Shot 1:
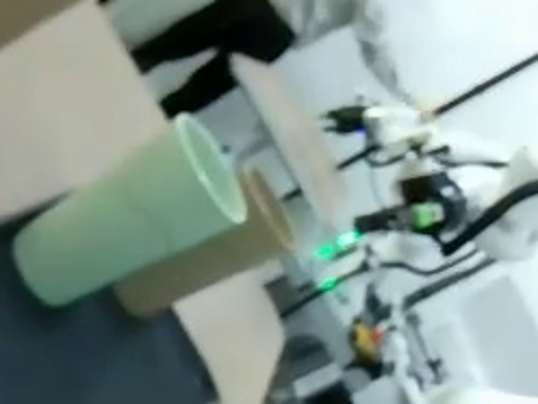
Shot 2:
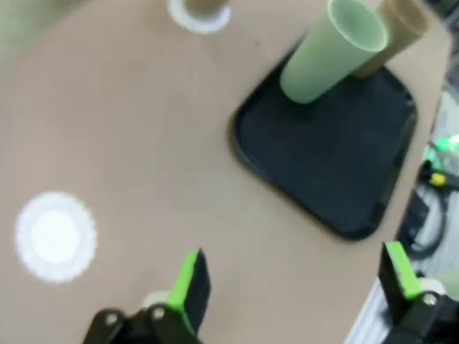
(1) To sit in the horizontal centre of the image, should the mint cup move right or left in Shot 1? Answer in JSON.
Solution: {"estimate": "right"}
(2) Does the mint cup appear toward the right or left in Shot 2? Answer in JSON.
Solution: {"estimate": "right"}
